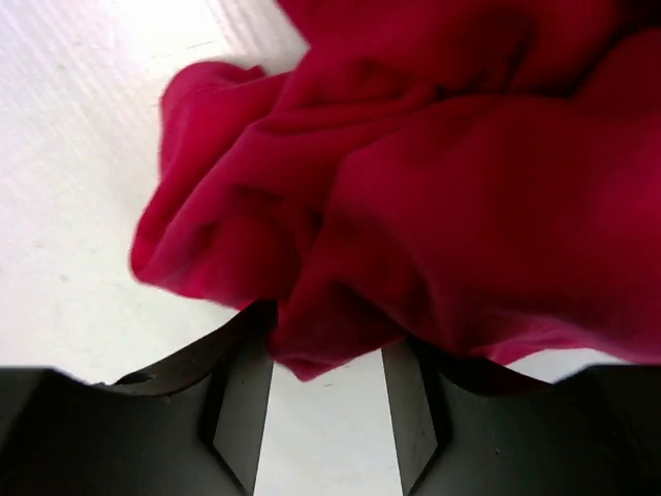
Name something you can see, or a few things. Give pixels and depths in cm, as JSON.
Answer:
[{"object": "crumpled bright red t-shirt", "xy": [413, 176], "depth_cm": 8.0}]

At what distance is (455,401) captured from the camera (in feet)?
0.20

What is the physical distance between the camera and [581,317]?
0.07 m

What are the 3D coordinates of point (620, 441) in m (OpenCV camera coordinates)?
(0.023, 0.015, 0.031)

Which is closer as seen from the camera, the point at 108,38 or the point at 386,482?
the point at 108,38

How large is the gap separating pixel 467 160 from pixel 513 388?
0.04 metres

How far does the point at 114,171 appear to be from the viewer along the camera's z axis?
0.14 metres

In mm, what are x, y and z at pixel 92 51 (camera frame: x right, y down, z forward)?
(-70, -58, 120)

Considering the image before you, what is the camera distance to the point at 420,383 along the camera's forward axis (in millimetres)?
82

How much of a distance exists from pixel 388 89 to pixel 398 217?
0.106ft

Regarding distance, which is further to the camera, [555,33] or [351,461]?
[351,461]

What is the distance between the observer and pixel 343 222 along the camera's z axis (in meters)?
0.09

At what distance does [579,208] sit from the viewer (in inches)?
2.83

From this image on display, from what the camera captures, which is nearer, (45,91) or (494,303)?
(494,303)

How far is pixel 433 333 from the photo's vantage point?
9.1 centimetres

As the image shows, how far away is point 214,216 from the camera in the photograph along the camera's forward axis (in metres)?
0.11

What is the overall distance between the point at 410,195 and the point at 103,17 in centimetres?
10.4

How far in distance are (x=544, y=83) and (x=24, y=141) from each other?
0.525 feet
